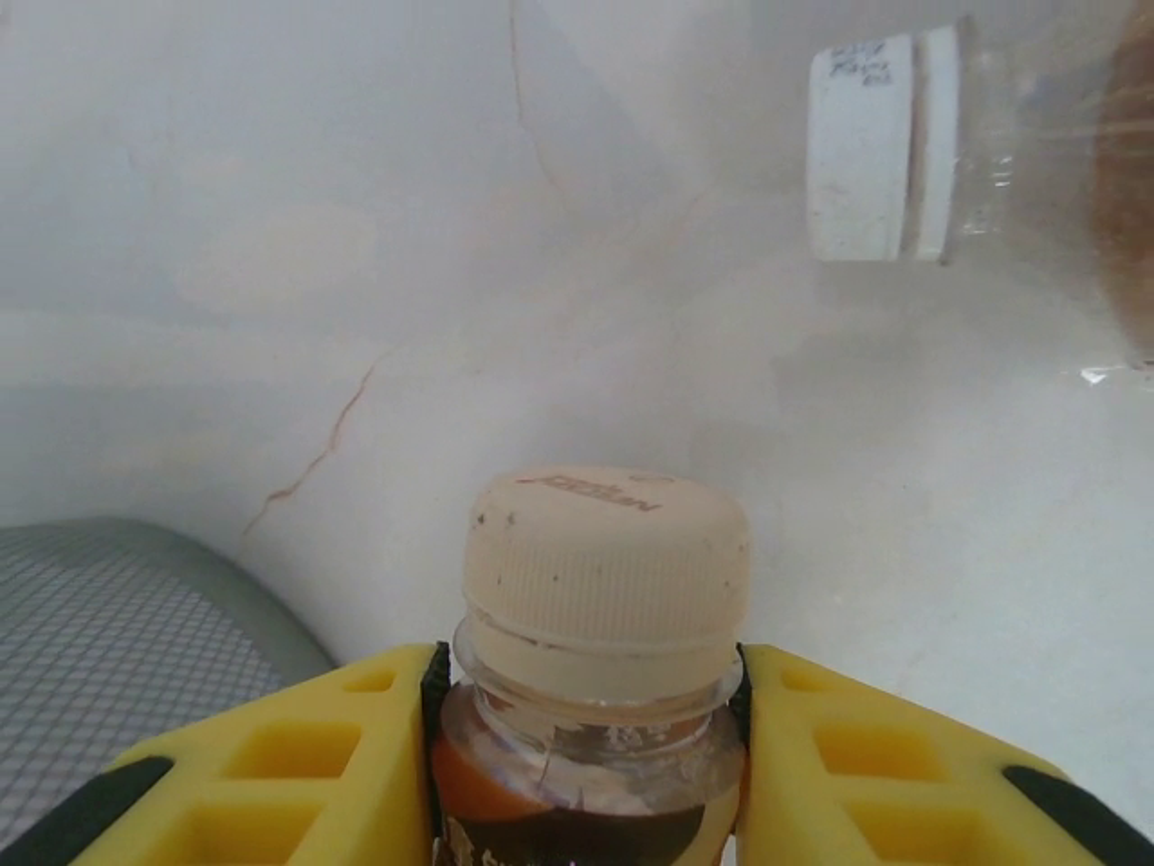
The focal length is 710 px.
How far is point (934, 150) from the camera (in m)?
0.09
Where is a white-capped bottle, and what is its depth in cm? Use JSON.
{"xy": [590, 749], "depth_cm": 7.1}
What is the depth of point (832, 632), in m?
0.14
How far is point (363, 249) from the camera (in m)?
0.17
